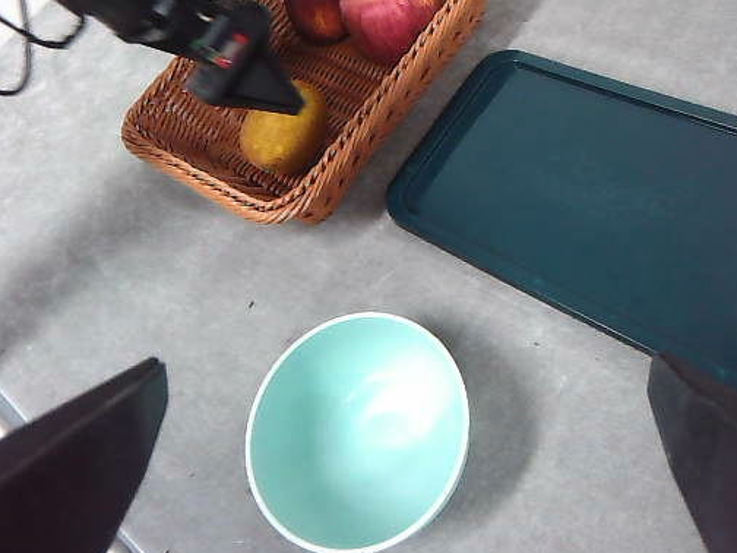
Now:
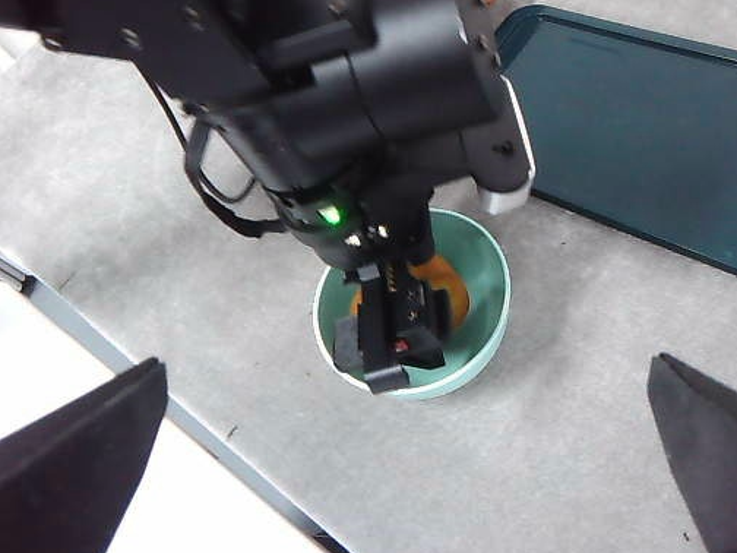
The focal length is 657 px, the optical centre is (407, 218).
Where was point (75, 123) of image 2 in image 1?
[11, 169]
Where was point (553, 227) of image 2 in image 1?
[525, 323]
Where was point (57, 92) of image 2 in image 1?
out of view
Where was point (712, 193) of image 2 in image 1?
[704, 292]
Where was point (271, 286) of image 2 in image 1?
[212, 378]
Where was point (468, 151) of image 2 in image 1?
moved
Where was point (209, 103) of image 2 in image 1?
moved
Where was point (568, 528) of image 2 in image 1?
out of view
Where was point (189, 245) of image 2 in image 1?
[125, 323]
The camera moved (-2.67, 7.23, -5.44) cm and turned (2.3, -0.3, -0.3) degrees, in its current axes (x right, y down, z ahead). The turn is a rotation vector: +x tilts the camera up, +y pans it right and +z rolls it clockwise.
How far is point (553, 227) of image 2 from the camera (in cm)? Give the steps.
Same point in image 1: (525, 323)
Lens distortion: small
With the camera's turn undone = (525, 323) rotated by (-2.3, 0.3, 0.3) degrees = (529, 351)
Parallax in y = 351 − 227 = 124 px
Pixels from centre = 351 − 218 = 133 px
Depth = (focal length × move down − pixels from centre × move ahead) / parallax = (657 × 7.23 − 133 × (-5.44)) / 124 = (4750.11 − (-723.52)) / 124 = 5473.63 / 124 = 44.1 cm
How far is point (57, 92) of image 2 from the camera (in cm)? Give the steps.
Same point in image 1: out of view, so can't triangulate
Depth by eye ≈ 70.5 cm
